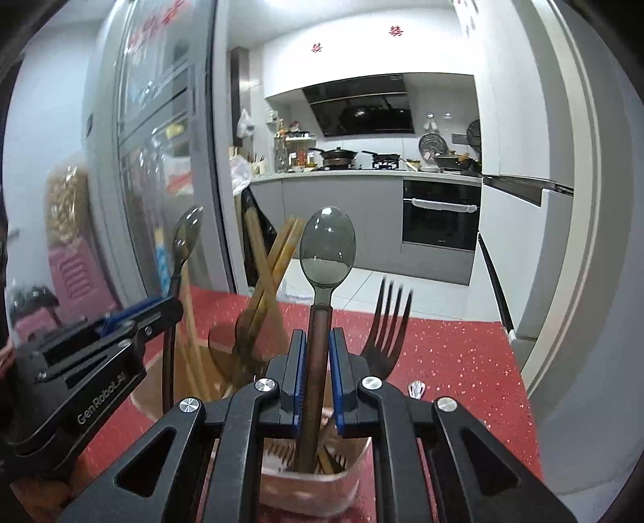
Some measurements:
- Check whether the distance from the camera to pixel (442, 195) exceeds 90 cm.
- yep
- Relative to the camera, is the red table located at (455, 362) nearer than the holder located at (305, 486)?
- nope
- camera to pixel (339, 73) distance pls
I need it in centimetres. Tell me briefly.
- Maybe 148.9 cm.
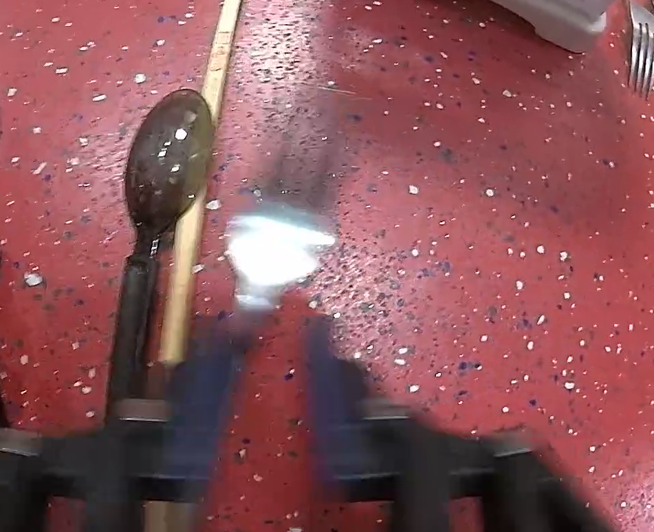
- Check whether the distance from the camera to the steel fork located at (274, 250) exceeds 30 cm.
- nope
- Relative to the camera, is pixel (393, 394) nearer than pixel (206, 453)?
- nope
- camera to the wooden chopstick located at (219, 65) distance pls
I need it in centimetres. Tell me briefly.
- Maybe 15.0 cm.
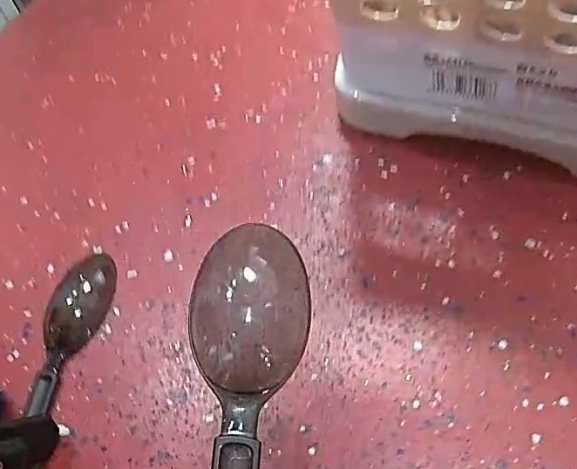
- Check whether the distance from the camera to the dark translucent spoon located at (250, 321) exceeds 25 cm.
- nope
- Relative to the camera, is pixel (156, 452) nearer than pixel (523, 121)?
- yep
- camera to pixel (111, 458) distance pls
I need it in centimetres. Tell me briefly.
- Maybe 17.8 cm.
